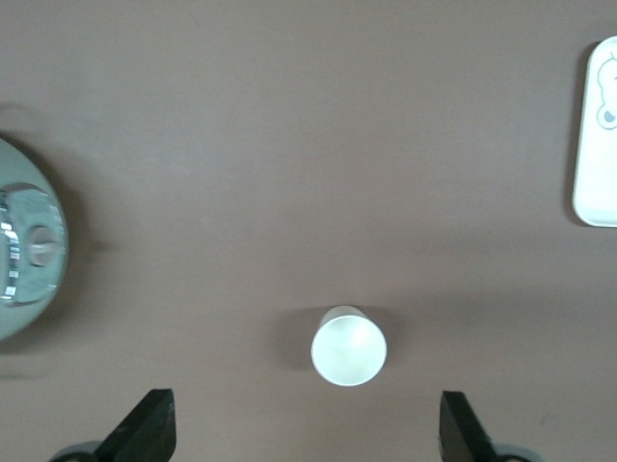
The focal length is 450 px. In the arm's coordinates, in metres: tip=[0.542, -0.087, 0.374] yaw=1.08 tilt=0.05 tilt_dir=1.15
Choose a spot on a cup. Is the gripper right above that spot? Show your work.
Cup: pixel (349, 348)
Going straight down, the gripper lands at: (311, 270)
Offset right in the image ≈ 0.037 m
Offset up in the image ≈ -0.072 m
Image right, in the arm's axes = (cos(yaw), sin(yaw)) = (cos(1.08), sin(1.08)) = (0.471, 0.882)
Image up, in the arm's axes = (-sin(yaw), cos(yaw)) = (-0.882, 0.471)
Move = offset right · image right + offset up · image up = 0.037 · (0.471, 0.882) + (-0.072) · (-0.882, 0.471) = (0.081, -0.001) m
Goal = tip + move = (0.542, -0.087) + (0.081, -0.001) = (0.623, -0.088) m
Distance to move = √(0.081² + (-0.001)²) = 0.081 m
Lined up (within 0.02 m)? 0.081 ≥ 0.02, so no
